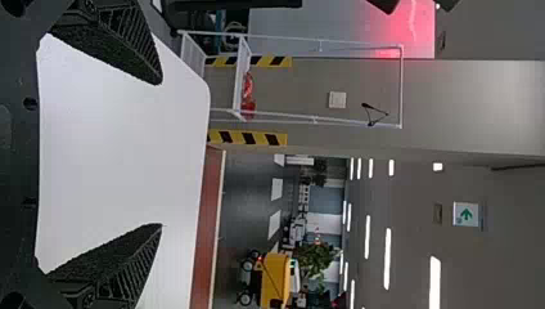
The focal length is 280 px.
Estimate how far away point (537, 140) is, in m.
1.862
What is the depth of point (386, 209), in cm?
655.1
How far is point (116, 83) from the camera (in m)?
0.330
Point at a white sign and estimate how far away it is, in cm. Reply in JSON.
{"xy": [465, 216], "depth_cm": 273.0}
